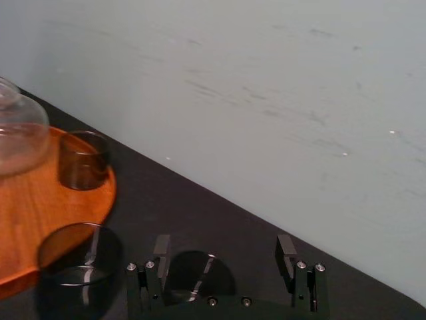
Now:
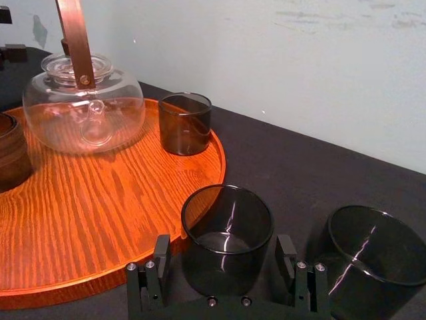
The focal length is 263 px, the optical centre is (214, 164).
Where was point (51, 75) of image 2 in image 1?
out of view
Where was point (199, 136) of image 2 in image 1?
[95, 173]
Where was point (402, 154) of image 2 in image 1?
[270, 213]
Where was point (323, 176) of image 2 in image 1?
[201, 224]
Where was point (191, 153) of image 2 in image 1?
[85, 188]
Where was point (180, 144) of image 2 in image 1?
[75, 178]
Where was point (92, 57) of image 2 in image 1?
[1, 81]
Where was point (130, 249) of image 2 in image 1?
out of view
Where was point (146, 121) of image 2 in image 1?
[48, 150]
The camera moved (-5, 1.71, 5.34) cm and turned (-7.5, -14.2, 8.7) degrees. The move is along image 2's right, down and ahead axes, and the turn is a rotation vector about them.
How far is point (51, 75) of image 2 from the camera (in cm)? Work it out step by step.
Match in image 1: out of view, so can't triangulate
Depth by eye ~ 28.8 cm
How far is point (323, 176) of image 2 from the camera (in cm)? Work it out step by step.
Match in image 1: (201, 224)
Lens distortion: small
Corrected for the turn = (201, 224) rotated by (7.5, 14.2, -8.7) degrees = (273, 186)
Disparity in x = 273 - 323 = -50 px
Pixels from centre = 273 - 214 = 59 px
Depth = (focal length * move right - pixels from centre * move ahead) / disparity = (263 * (-5) - 59 * 5.34) / (-50) = (-1315 - 315.06) / (-50) = -1630.06 / (-50) = 32.6 cm
